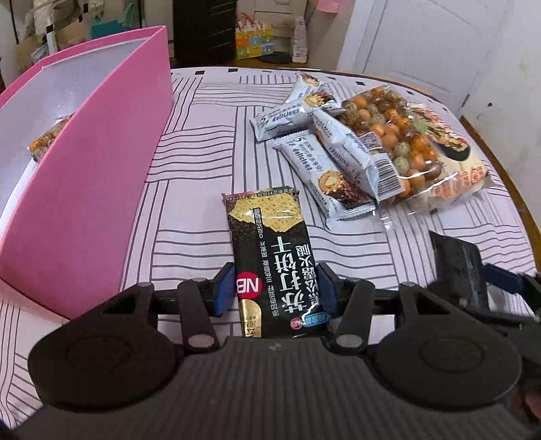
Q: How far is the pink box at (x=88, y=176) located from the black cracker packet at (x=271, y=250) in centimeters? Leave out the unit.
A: 11.9
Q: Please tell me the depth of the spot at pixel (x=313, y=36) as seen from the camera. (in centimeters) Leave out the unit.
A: 129.0
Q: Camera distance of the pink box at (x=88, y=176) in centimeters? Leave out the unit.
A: 11.4
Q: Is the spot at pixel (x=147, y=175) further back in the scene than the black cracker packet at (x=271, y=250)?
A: yes
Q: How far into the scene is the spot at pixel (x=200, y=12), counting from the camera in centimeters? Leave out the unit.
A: 101.3
